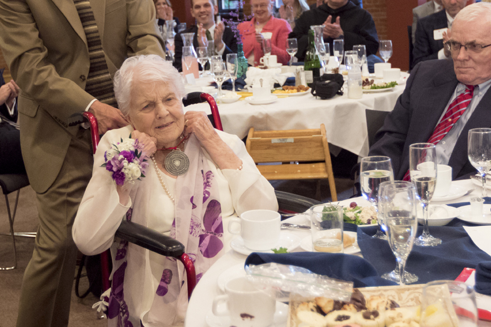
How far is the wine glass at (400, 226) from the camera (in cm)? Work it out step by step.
Endpoints: (399, 180), (398, 284)
Physical span ≈ 22.2 cm
Apparent span = √((399 − 398)² + (284 − 180)²) = 104 px
Focal length ≈ 620 px
Distance from the camera = focal length × physical span ÷ apparent span = 620 × 22.2 ÷ 104 = 132.3 cm
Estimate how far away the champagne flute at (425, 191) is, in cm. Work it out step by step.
Endpoints: (421, 142), (427, 246)
Physical span ≈ 26.6 cm
Apparent span = √((427 − 421)² + (246 − 142)²) = 104 px
Distance from the camera = focal length × physical span ÷ apparent span = 620 × 26.6 ÷ 104 = 158.6 cm
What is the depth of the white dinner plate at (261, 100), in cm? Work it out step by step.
Endpoints: (245, 100), (277, 97)
Physical span ≈ 20.0 cm
Apparent span = √((277 − 245)² + (100 − 97)²) = 32 px
Distance from the camera = focal length × physical span ÷ apparent span = 620 × 20.0 ÷ 32 = 387.5 cm
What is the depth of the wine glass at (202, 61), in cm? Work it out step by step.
Endpoints: (202, 45), (203, 76)
Physical span ≈ 22.8 cm
Apparent span = √((203 − 202)² + (76 − 45)²) = 31 px
Distance from the camera = focal length × physical span ÷ apparent span = 620 × 22.8 ÷ 31 = 456.0 cm
